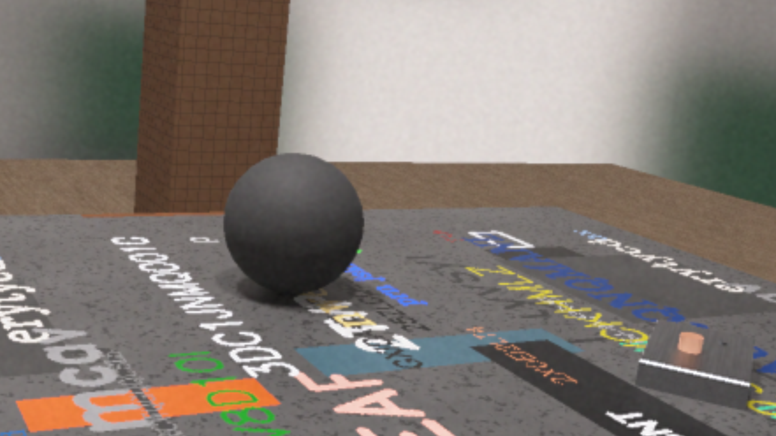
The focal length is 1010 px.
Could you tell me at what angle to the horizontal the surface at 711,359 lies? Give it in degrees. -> 1
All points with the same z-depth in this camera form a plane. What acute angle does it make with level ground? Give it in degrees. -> 78
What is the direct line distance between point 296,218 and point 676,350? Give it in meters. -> 0.168
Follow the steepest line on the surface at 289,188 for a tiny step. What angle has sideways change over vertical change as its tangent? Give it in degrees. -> 40
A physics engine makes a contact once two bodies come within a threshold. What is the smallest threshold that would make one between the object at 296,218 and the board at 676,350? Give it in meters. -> 0.133
